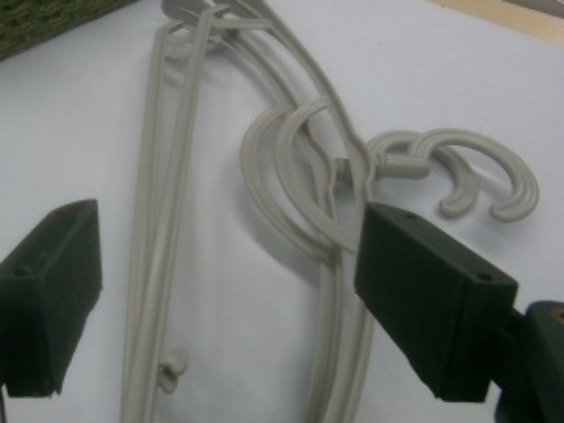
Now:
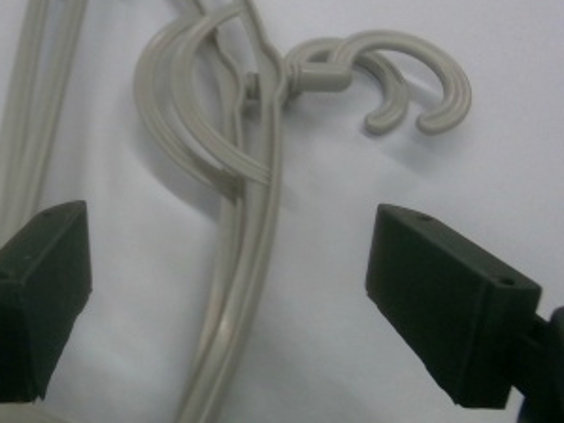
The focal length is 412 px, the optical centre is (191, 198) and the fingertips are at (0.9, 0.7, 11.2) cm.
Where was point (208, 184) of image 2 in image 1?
[305, 248]
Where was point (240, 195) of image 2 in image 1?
[338, 264]
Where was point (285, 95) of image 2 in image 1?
[374, 181]
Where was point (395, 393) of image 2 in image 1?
out of view
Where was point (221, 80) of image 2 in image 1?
[313, 163]
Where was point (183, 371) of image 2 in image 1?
[296, 413]
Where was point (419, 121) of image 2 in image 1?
[492, 210]
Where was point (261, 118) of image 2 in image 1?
[354, 199]
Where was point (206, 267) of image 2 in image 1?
[308, 323]
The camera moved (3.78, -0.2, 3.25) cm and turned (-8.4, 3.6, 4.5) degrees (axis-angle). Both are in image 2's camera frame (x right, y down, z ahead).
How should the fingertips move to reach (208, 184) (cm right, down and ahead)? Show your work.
Same point in image 1: (305, 248)
Lens distortion: small
Without the rotation = (305, 248) rotated by (8.4, -3.6, -4.5) degrees = (278, 179)
Disparity in x = 278 − 208 = 70 px
Pixels from centre = 278 − 191 = 87 px
Depth = (focal length × move right − pixels from centre × move ahead) / disparity = (412 × 3.78 − 87 × 3.25) / 70 = (1557.36 − 282.75) / 70 = 1274.61 / 70 = 18.2 cm
Right of the camera = (x − centre x) × depth / focal length = (208 − 191) × 18.2 / 412 = 0.8 cm
Down from the camera = (y − centre y) × depth / focal length = (184 − 198) × 18.2 / 412 = -0.6 cm
Offset = (right, down, depth) − fingertips = (0.8, -0.6, 18.2) − (0.9, 0.7, 11.2) = (-0.1, -1.3, 7.0) cm
Is that point where the fingertips would close? no
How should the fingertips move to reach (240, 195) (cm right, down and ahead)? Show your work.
Same point in image 1: (338, 264)
Lens distortion: small
Without the rotation = (338, 264) rotated by (8.4, -3.6, -4.5) degrees = (310, 192)
Disparity in x = 310 − 240 = 70 px
Pixels from centre = 310 − 191 = 119 px
Depth = (focal length × move right − pixels from centre × move ahead) / disparity = (412 × 3.78 − 119 × 3.25) / 70 = (1557.36 − 386.75) / 70 = 1170.61 / 70 = 16.7 cm
Right of the camera = (x − centre x) × depth / focal length = (240 − 191) × 16.7 / 412 = 2.0 cm
Down from the camera = (y − centre y) × depth / focal length = (195 − 198) × 16.7 / 412 = -0.1 cm
Offset = (right, down, depth) − fingertips = (2.0, -0.1, 16.7) − (0.9, 0.7, 11.2) = (1.1, -0.8, 5.5) cm
Is that point where the fingertips would close? no
